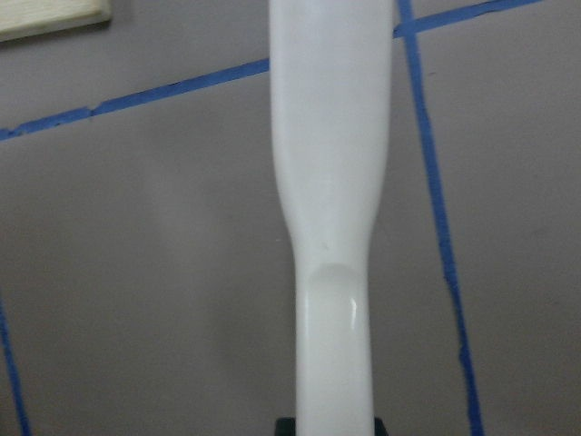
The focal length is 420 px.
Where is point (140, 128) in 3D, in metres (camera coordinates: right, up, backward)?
(-0.128, 0.074, -0.355)

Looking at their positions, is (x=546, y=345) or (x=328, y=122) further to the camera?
(x=546, y=345)

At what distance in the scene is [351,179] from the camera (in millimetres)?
135

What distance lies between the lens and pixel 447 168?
325 millimetres

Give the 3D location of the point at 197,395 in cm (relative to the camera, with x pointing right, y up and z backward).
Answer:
(-8.2, -15.6, -36.6)

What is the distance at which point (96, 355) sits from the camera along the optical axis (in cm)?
37.5

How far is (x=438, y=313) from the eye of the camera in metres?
0.334

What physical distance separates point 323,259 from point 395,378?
249 millimetres

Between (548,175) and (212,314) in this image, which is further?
(212,314)

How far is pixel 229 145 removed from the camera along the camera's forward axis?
34.6 cm

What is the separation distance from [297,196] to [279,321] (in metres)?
0.234

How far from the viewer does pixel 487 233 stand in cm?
32.5

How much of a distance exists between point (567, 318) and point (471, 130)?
16.3cm

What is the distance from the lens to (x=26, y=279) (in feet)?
1.242

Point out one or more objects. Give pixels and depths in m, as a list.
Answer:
- brush [332, 182]: 0.134 m

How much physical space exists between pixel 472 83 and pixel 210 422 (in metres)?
0.353

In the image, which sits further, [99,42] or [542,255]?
[99,42]

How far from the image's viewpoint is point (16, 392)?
0.387 metres
